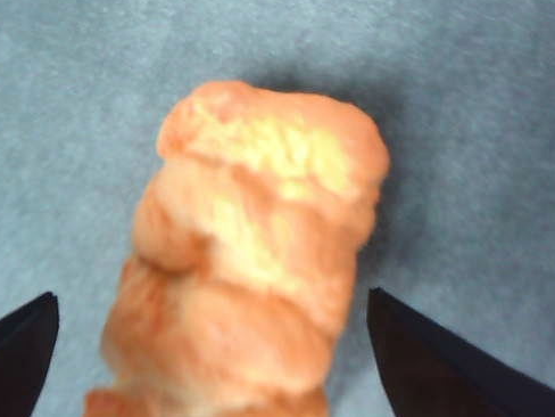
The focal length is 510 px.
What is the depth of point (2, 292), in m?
0.16
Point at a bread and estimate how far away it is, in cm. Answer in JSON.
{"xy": [248, 254], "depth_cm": 11.1}
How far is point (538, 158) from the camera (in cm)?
13.9
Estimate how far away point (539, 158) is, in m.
0.14
